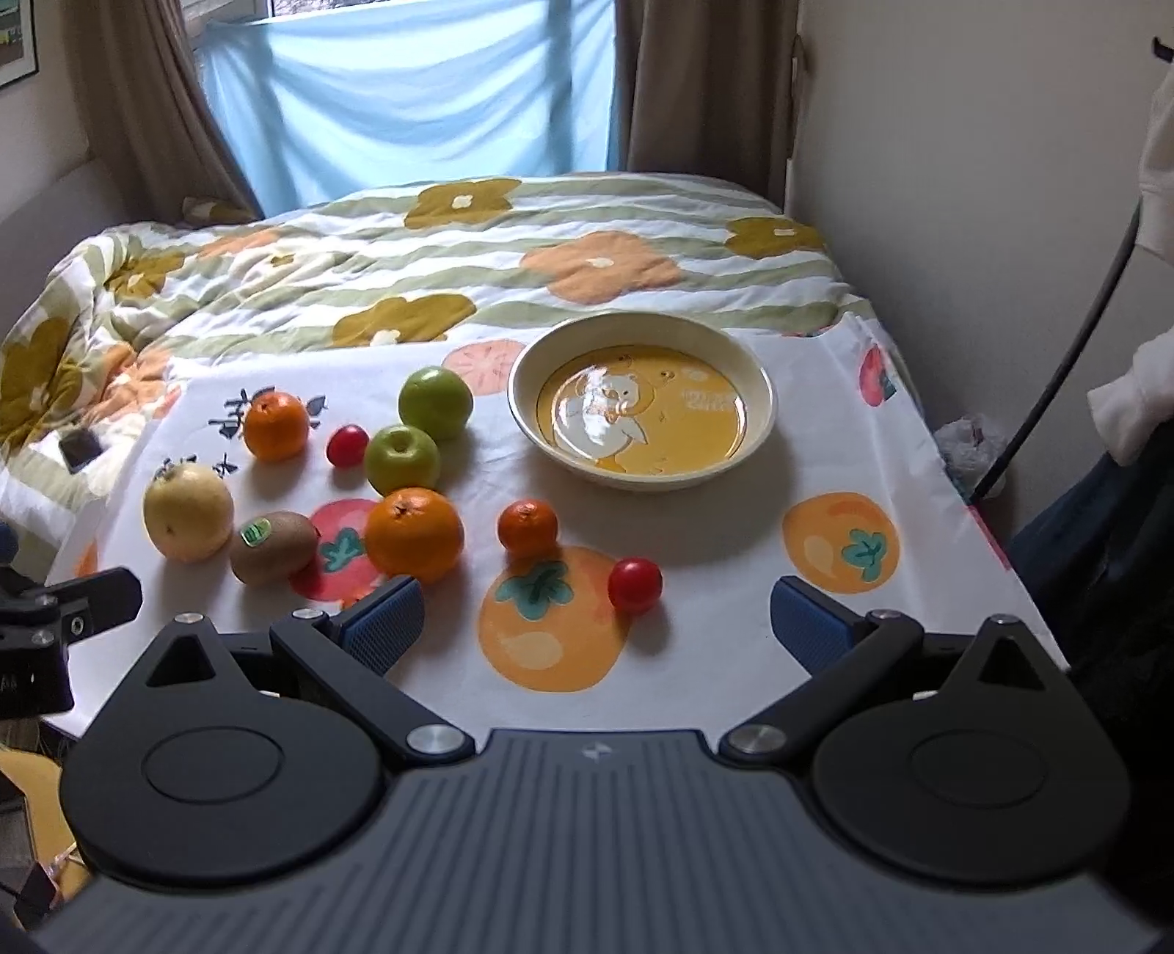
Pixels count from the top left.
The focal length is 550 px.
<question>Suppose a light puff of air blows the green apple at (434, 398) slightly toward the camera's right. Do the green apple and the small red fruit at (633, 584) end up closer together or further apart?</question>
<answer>closer together</answer>
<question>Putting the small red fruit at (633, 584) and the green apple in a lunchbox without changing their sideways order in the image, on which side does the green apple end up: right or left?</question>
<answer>left</answer>
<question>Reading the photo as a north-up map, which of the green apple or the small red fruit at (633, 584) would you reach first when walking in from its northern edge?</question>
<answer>the green apple</answer>
